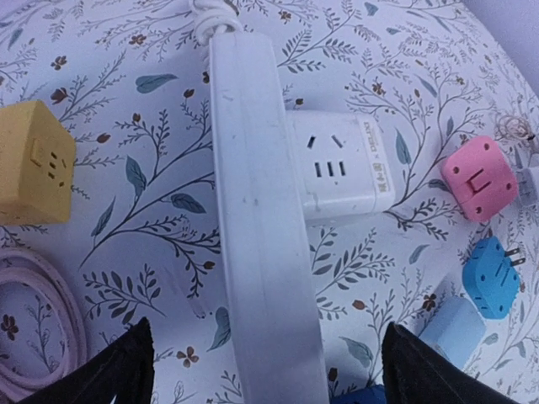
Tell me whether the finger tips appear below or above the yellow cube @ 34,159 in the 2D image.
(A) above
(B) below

B

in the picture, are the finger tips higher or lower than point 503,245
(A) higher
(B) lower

B

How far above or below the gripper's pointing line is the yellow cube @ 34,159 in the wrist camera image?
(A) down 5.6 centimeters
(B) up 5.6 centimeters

B

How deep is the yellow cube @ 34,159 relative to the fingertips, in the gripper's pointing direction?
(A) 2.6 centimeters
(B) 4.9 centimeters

B

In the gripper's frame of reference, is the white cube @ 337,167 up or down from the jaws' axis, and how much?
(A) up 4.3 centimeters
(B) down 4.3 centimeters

A

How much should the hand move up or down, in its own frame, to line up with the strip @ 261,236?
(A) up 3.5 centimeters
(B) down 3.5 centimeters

A

